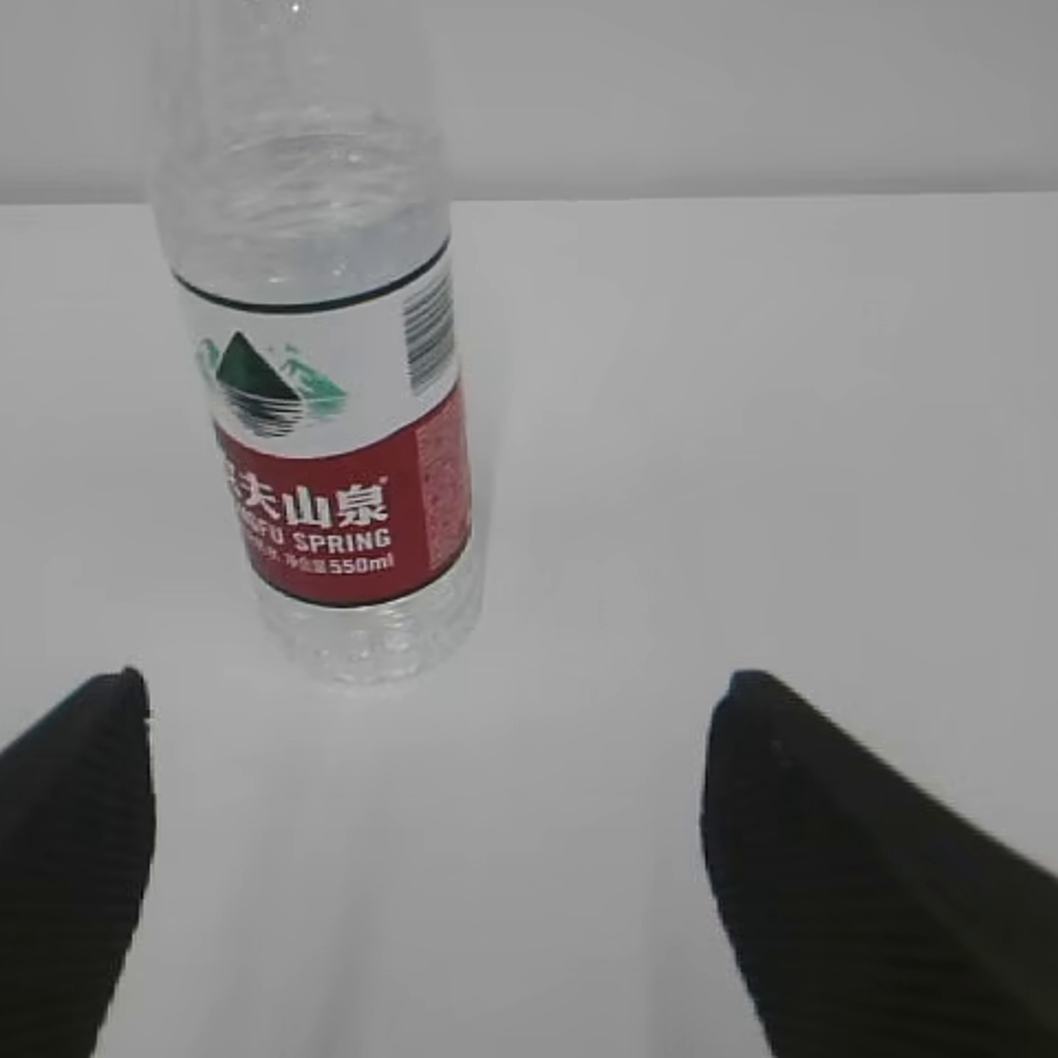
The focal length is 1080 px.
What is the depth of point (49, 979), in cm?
8.8
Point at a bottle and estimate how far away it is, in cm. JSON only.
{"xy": [300, 199], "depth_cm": 21.2}
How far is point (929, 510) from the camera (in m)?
0.34
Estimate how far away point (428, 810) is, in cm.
26.8
